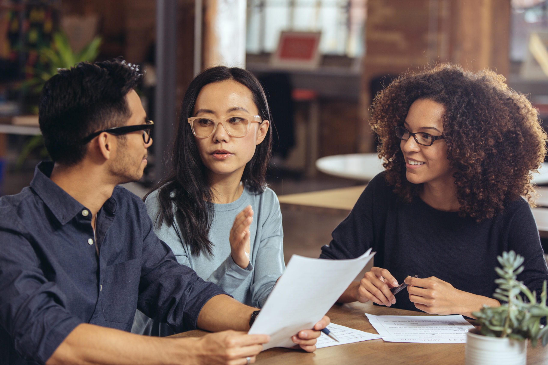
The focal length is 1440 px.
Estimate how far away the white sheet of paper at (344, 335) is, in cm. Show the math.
Opposite edges: (315, 345), (380, 335)
Real span parallel to the image plane ≈ 11.7 cm
Span in the image = √((380 − 315)² + (345 − 335)²) = 66 px
Distance from the camera = focal length × real span / span in the image = 1440 × 11.7 / 66 = 255.3 cm
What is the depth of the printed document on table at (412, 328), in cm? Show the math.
Opposite edges: (371, 324), (473, 327)
Real span parallel to the image plane ≈ 18.5 cm
Span in the image = √((473 − 371)² + (327 − 324)²) = 102 px
Distance from the camera = focal length × real span / span in the image = 1440 × 18.5 / 102 = 261.2 cm
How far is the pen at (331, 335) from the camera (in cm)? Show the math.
Opposite edges: (322, 328), (339, 342)
Real span parallel to the image plane ≈ 3.8 cm
Span in the image = √((339 − 322)² + (342 − 328)²) = 22 px
Distance from the camera = focal length × real span / span in the image = 1440 × 3.8 / 22 = 248.7 cm
